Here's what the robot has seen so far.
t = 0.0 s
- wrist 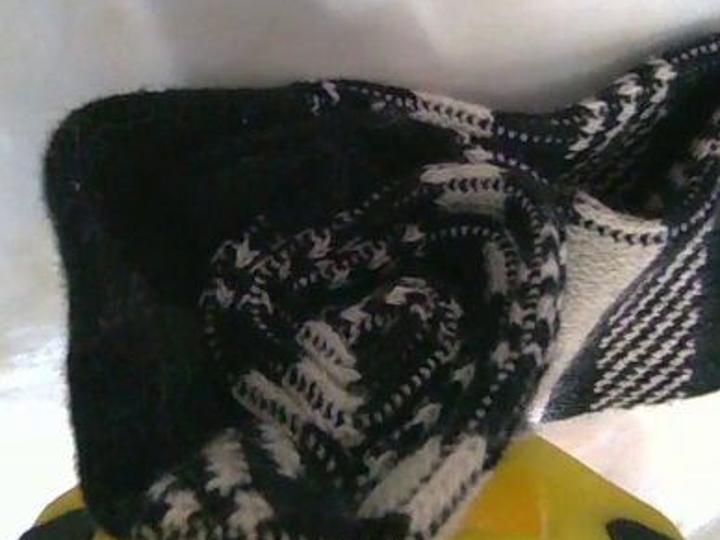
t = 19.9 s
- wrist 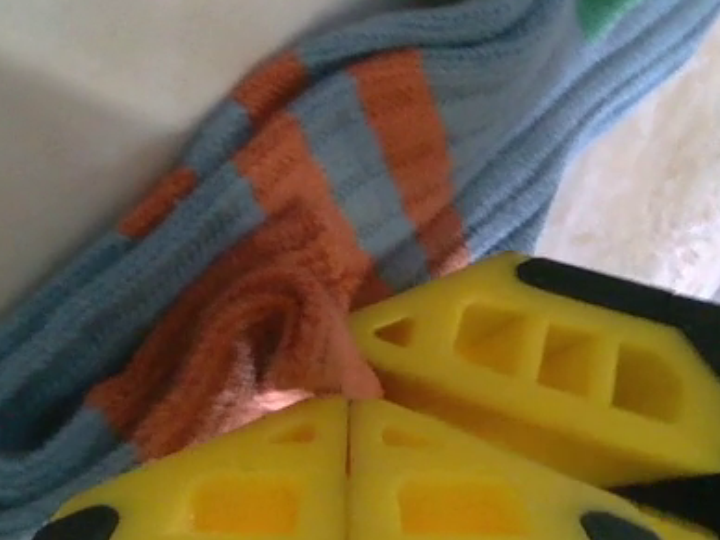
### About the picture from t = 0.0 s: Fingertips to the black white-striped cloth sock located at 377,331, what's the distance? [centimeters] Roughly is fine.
Around 2 cm

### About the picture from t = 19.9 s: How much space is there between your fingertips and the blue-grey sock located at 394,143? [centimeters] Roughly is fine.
Around 4 cm

